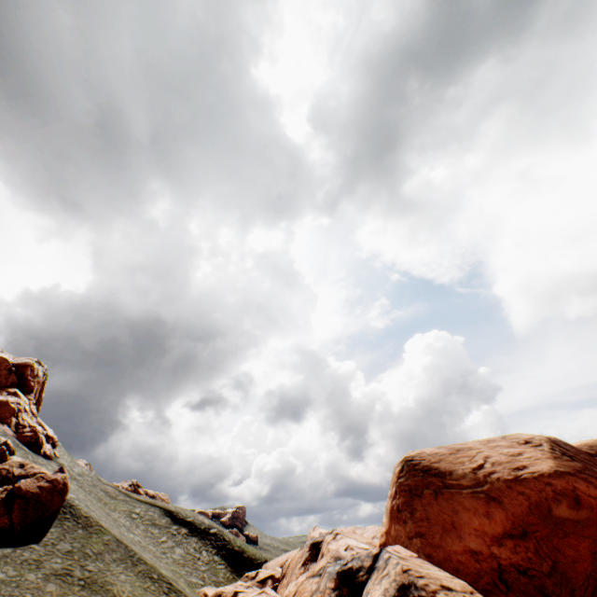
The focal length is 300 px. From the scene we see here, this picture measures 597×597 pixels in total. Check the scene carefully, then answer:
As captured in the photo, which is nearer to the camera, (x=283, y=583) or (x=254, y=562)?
(x=283, y=583)

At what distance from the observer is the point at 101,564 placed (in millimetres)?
24562

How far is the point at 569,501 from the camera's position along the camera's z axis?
13.3 meters

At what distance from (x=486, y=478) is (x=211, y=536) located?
49.5 m

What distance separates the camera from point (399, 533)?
628 inches

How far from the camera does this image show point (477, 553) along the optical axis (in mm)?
13023

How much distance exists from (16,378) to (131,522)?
28.9m

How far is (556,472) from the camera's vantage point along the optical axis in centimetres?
1405

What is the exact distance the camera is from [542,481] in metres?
13.8

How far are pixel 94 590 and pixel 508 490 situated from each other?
28.6 meters

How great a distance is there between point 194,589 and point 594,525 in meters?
40.2

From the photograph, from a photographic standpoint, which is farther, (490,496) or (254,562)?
(254,562)

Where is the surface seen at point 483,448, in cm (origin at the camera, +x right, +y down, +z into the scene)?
(1107, 895, 1784)

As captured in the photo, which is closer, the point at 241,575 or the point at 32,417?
the point at 241,575

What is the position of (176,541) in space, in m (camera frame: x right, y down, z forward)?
(-17.97, 35.87, 44.06)

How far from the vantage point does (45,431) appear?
47688mm

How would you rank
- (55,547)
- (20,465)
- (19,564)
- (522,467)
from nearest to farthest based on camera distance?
1. (522,467)
2. (19,564)
3. (55,547)
4. (20,465)

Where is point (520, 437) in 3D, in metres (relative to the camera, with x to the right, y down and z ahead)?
(14.17, 8.88, 19.02)

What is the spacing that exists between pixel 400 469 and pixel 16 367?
6006 cm

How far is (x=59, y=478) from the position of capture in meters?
29.1

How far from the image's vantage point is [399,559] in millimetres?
13195

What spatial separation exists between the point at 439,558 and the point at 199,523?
50508 millimetres

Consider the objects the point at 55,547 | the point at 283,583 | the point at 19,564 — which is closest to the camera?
the point at 19,564
